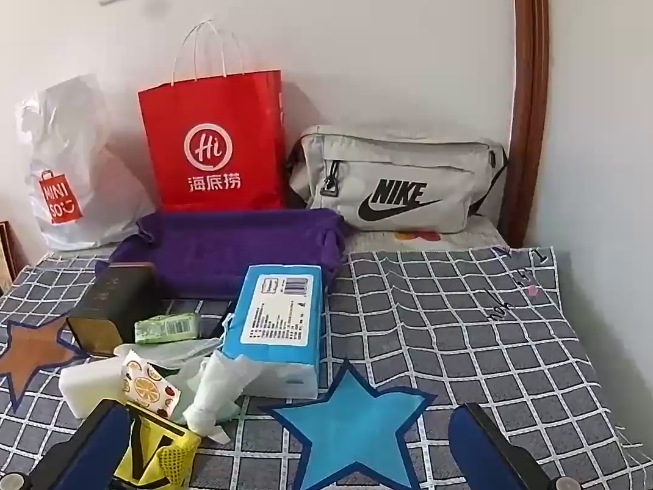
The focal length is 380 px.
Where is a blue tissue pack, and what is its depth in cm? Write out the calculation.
Position in the image: (273, 327)
Edge pixels: (226, 328), (319, 333)
Size in pixels = √((319 − 226)² + (333 − 328)²) = 93 px
True size ≈ 9.3 cm
Distance from the camera = focal length × true size ÷ size in pixels = 380 × 9.3 ÷ 93 = 38.0 cm
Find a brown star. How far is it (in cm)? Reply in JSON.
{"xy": [32, 349], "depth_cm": 43.2}
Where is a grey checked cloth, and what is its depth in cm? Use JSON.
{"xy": [459, 327], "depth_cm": 42.1}
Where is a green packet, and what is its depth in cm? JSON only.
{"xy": [161, 327], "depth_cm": 40.3}
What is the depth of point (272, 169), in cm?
61.1
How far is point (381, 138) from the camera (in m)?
0.571
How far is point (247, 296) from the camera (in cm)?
41.2
